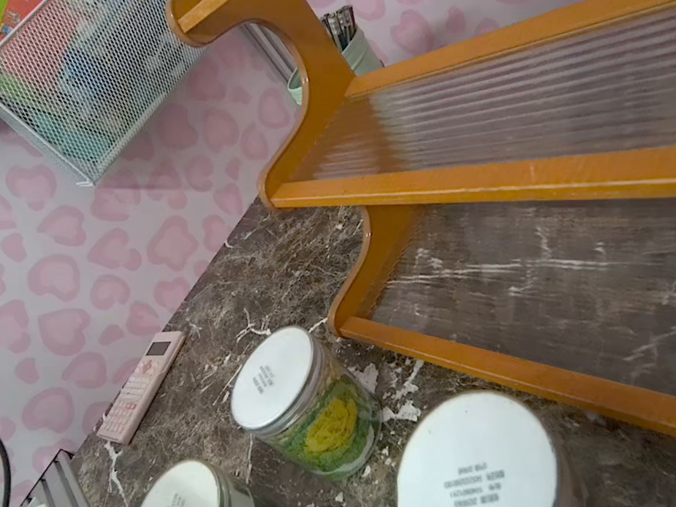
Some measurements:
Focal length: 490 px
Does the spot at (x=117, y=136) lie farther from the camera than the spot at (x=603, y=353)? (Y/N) Y
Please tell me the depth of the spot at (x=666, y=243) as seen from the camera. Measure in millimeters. 355 mm
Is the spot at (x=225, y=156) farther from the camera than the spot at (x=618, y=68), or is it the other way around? the spot at (x=225, y=156)
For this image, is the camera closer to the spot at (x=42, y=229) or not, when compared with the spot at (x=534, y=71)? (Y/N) N
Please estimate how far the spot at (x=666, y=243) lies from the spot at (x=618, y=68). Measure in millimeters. 154 mm
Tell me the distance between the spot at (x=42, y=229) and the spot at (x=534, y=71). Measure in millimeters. 718 mm
